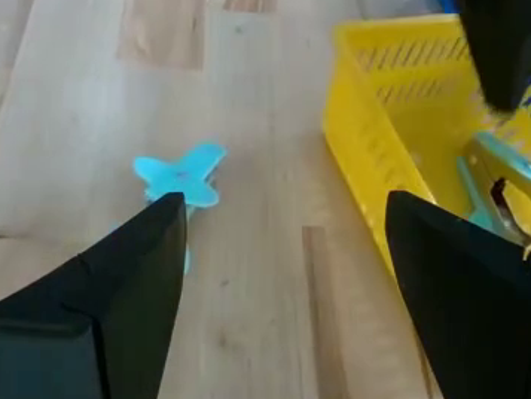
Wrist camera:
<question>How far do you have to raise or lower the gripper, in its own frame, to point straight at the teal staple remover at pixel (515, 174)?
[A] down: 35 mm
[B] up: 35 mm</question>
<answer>[A]</answer>
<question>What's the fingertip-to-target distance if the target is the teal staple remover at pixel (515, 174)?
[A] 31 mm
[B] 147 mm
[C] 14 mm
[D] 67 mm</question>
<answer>[B]</answer>
